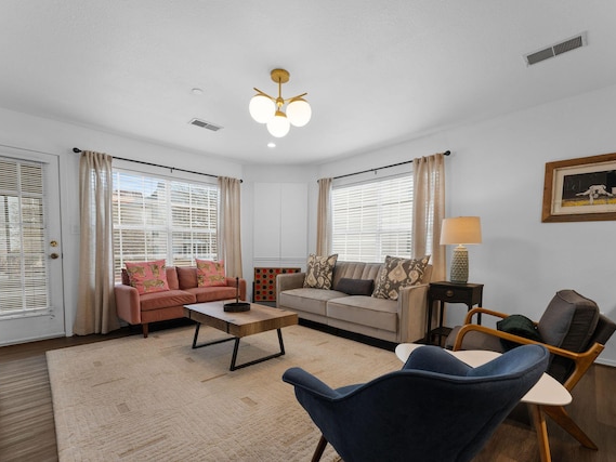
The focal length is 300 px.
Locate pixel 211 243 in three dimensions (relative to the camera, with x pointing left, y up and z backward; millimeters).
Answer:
(1621, -219, -5148)

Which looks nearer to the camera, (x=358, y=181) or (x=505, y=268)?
(x=505, y=268)

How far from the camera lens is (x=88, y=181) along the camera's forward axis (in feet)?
12.5

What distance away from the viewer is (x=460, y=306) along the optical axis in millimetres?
3561

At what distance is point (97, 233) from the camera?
3.85 meters

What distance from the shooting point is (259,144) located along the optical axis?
4426 mm

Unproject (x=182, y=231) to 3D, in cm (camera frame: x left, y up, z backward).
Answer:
(196, 0, -479)

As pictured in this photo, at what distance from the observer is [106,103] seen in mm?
3138

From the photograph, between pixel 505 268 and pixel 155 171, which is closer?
pixel 505 268

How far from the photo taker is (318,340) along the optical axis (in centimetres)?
343

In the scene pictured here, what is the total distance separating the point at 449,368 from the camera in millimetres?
1054

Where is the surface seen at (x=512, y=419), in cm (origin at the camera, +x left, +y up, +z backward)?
(-134, -123, -190)

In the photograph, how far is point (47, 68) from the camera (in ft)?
8.30

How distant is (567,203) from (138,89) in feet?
14.0

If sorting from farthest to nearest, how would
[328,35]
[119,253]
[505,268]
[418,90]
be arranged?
[119,253], [505,268], [418,90], [328,35]

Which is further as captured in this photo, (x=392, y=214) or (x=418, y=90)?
(x=392, y=214)

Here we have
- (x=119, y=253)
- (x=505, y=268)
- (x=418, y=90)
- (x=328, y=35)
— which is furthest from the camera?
(x=119, y=253)

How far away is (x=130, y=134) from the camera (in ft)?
13.3

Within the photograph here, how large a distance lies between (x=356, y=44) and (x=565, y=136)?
238 centimetres

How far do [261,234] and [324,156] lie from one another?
1.83 meters

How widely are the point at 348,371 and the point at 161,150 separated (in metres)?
4.02

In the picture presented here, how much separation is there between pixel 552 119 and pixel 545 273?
157cm

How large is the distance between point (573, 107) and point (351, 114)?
7.12 feet
